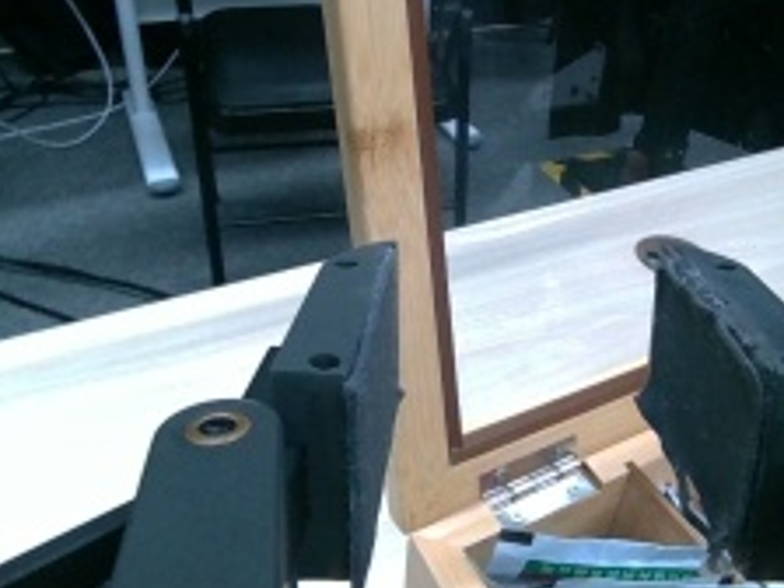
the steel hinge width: 0.020 m
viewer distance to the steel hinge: 0.251 m
